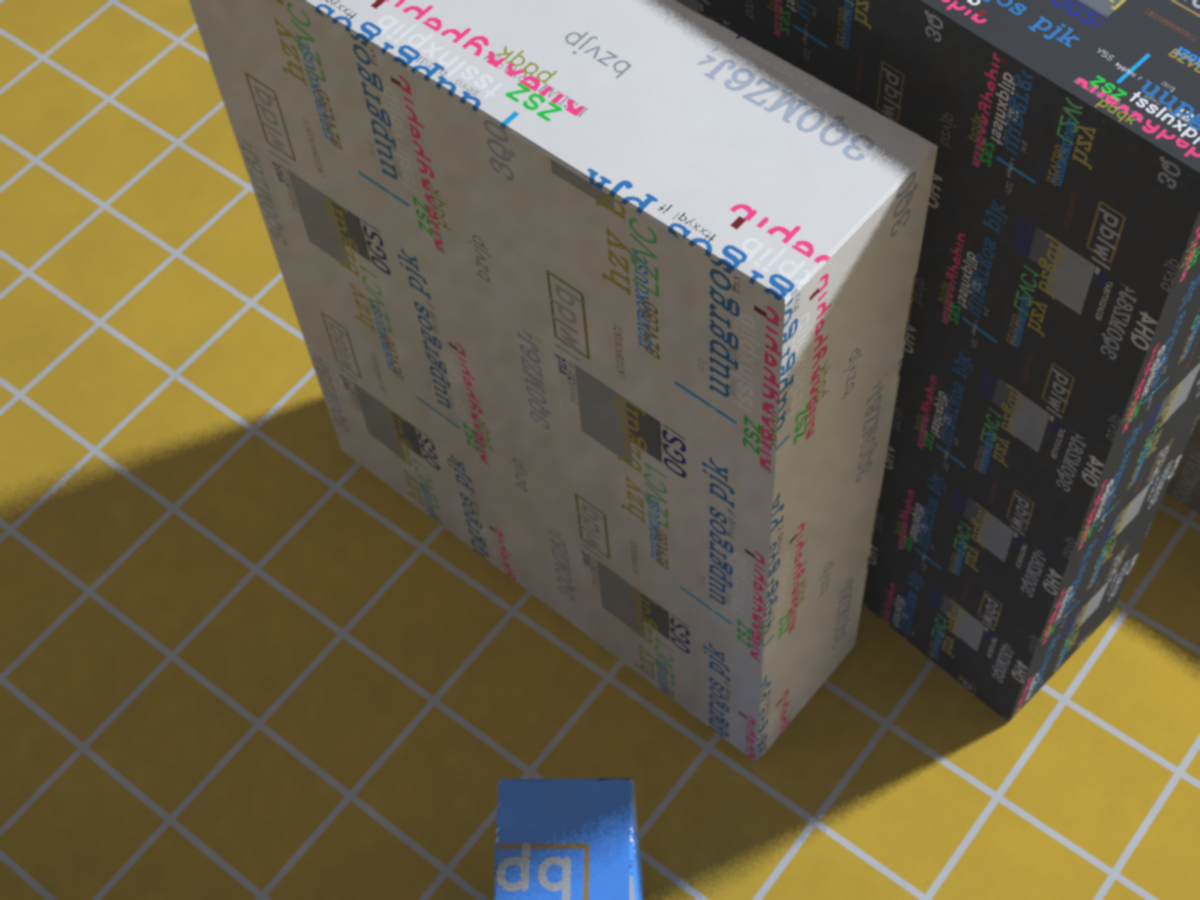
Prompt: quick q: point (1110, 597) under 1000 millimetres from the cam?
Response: Yes.

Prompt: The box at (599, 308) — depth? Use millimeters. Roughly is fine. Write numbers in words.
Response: Four hundred twenty-two millimetres.

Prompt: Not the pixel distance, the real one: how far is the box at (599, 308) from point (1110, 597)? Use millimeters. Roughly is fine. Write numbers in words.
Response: Two hundred forty-five millimetres.

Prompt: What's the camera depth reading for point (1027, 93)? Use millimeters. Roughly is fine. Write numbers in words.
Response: Three hundred seventy-one millimetres.

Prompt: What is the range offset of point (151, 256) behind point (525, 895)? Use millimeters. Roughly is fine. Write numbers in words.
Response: Two hundred thirty-seven millimetres.

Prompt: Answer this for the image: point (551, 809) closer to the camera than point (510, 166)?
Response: No.

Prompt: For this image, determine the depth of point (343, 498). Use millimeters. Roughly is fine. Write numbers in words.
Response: Six hundred forty-two millimetres.

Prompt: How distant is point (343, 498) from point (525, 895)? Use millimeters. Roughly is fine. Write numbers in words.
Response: Two hundred fourteen millimetres.

